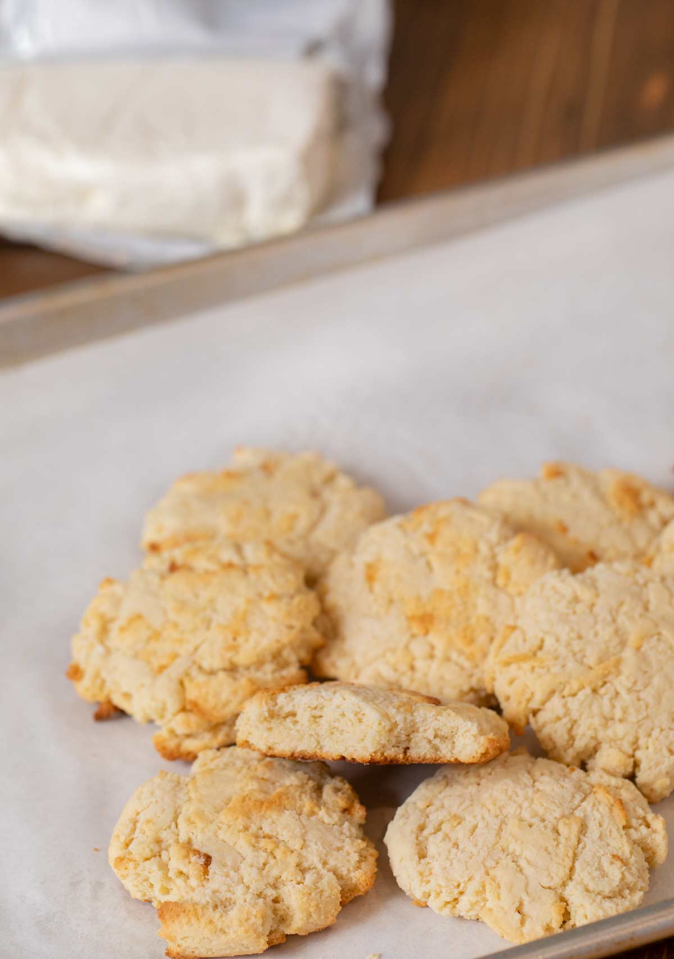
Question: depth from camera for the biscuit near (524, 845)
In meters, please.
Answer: 0.395 meters

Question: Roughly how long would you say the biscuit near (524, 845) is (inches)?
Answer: 2.9 inches

